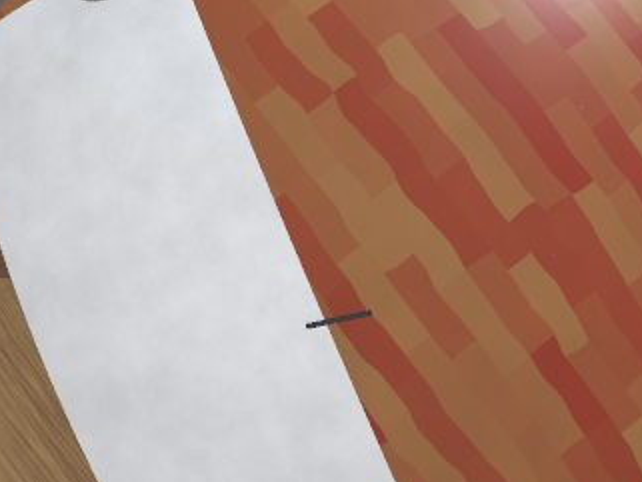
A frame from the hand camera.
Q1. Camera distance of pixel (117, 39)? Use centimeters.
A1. 45.0 cm

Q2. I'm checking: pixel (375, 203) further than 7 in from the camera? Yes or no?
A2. Yes

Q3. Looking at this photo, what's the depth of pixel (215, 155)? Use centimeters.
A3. 43.9 cm

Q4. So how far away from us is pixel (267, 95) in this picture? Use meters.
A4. 0.438 m

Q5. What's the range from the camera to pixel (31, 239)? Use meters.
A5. 0.450 m

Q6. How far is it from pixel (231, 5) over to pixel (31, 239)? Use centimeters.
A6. 24.8 cm

